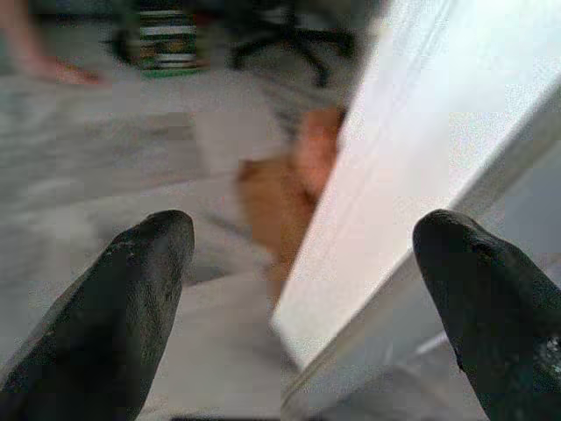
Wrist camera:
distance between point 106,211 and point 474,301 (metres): 0.88
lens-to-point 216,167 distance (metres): 0.93
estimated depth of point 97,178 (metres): 0.86
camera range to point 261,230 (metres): 0.85
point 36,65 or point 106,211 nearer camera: point 106,211
